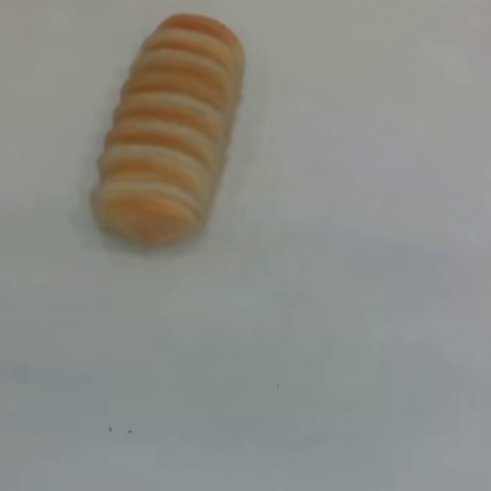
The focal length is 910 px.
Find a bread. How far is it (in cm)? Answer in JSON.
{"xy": [164, 151], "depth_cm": 46.8}
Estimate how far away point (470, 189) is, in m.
0.52
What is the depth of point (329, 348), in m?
0.47
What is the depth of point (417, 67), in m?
0.56
